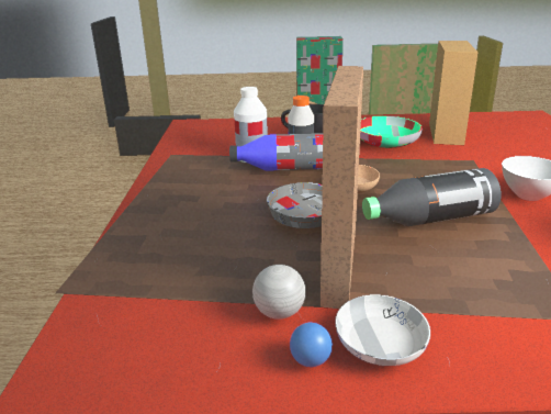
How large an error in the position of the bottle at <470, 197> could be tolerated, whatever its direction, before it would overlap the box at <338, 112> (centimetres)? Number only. 1.3
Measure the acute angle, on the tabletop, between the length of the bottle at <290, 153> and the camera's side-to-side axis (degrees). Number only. 0
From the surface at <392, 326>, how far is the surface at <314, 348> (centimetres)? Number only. 10.3
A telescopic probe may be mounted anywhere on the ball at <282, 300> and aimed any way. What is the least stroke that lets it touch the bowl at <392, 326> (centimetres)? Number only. 3.9
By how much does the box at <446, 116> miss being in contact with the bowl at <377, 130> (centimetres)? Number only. 2.8
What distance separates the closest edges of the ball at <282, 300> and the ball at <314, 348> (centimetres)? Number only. 2.7
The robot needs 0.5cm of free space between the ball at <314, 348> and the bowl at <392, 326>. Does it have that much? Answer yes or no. Yes
